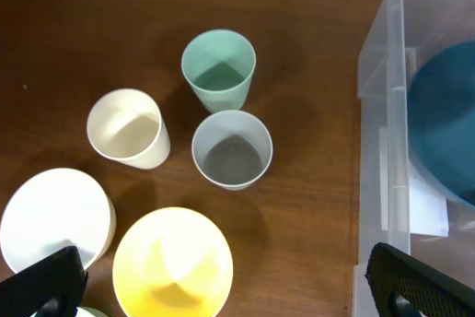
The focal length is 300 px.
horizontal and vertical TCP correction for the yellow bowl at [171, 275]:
63 mm left, then 196 mm down.
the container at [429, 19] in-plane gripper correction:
230 mm right, then 63 mm up.
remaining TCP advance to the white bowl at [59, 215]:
223 mm.
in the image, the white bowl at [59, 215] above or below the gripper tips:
Above.
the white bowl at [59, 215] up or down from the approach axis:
Down.
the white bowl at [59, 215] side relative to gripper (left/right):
Left.
